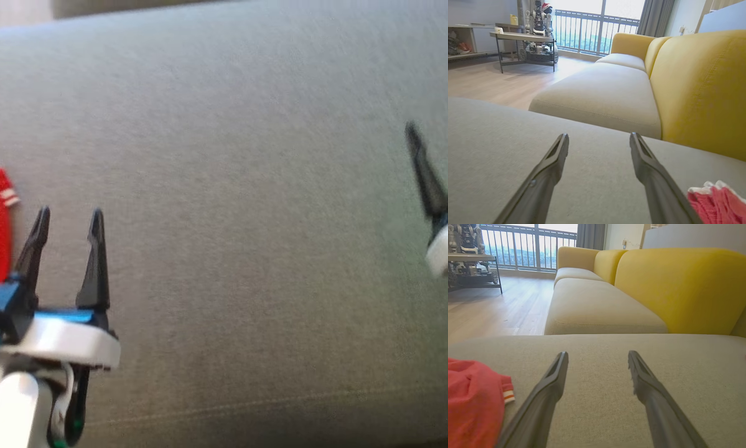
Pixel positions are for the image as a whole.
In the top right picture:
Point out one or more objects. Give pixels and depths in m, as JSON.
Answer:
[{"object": "yellow backrest", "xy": [720, 94], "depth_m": 0.439}]

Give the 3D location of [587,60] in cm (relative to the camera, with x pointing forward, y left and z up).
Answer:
(390.0, 22.7, 126.3)

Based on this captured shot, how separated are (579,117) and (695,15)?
175.6cm

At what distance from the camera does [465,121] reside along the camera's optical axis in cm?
36.4

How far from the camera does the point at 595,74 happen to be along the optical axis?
103.7cm

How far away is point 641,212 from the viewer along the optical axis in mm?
210

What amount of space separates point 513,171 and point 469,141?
0.134 m

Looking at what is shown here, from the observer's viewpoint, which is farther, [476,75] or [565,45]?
[565,45]

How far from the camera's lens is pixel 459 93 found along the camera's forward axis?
4.482ft

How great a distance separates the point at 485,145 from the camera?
0.957 feet

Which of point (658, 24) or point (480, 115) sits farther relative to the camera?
point (658, 24)

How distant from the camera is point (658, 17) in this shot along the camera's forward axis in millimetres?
3150

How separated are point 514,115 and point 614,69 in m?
1.016

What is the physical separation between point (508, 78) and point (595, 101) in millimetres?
1661

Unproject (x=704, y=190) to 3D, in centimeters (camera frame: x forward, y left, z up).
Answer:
(22.4, -16.6, -12.1)

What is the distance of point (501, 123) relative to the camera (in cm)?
37.4

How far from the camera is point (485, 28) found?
224.8cm

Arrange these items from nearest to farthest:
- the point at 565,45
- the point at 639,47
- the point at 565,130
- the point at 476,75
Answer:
the point at 565,130 < the point at 476,75 < the point at 639,47 < the point at 565,45
